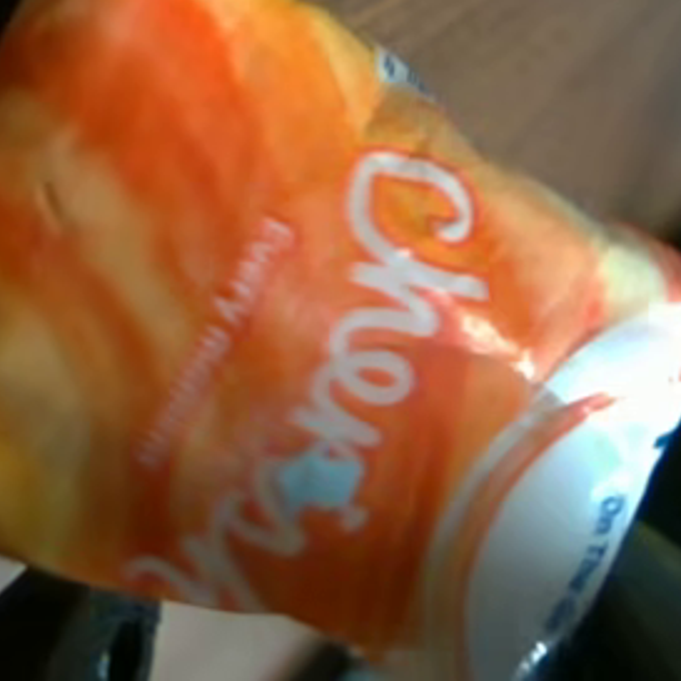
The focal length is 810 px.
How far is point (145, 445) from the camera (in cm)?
6.5
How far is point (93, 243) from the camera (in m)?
0.063
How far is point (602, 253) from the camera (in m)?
0.067
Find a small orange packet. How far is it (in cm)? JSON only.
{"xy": [305, 372], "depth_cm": 6.3}
